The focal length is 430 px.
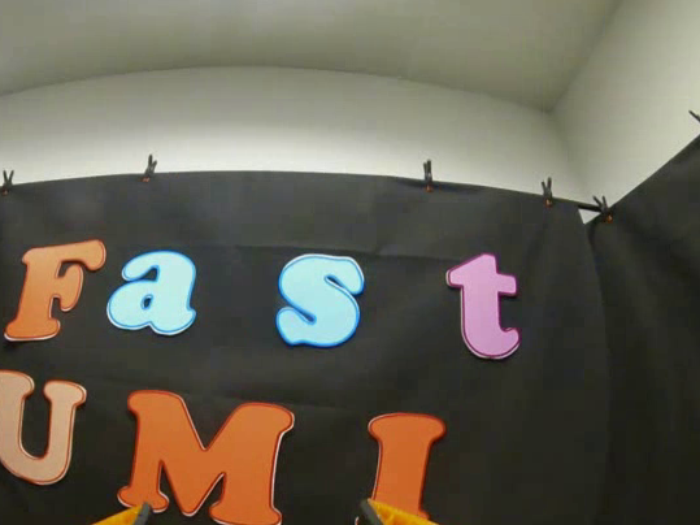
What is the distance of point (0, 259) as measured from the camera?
2.296ft

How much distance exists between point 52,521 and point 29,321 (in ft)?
1.559

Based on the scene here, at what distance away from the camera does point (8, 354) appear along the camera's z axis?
620mm

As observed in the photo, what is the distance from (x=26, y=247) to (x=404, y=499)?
3.166ft

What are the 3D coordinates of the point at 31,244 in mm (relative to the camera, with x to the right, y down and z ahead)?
(-665, -83, 741)

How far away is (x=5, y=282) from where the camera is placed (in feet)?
2.231

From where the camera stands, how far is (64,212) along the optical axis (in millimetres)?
804

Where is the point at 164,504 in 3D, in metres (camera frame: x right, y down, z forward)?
(-0.321, 0.489, 0.600)

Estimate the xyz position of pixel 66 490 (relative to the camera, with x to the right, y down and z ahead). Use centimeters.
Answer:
(-53.0, 47.9, 57.2)

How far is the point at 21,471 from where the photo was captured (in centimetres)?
53.8

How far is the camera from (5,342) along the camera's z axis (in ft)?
2.056

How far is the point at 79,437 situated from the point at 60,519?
0.212 m

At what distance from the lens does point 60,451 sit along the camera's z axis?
0.594m

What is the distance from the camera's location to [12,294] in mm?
673

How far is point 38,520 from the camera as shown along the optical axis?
20.36 inches
